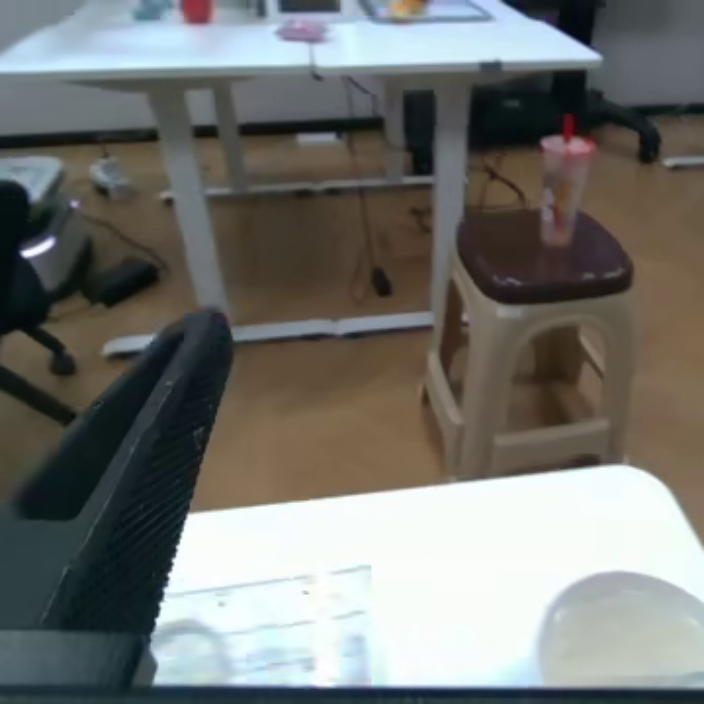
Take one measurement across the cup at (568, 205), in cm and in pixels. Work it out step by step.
Real span ≈ 18.3 cm
Endpoints: (568, 139), (568, 245)
Apparent span = 245 − 139 = 106 px
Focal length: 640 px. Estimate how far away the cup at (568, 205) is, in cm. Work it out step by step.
Depth = focal length × real span / apparent span = 640 × 18.3 / 106 = 110.5 cm
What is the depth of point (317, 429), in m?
1.44
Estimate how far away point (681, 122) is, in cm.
310.1
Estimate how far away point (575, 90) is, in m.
2.79
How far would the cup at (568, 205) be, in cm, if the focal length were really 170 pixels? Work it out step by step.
Depth = focal length × real span / apparent span = 170 × 18.3 / 106 = 29.3 cm
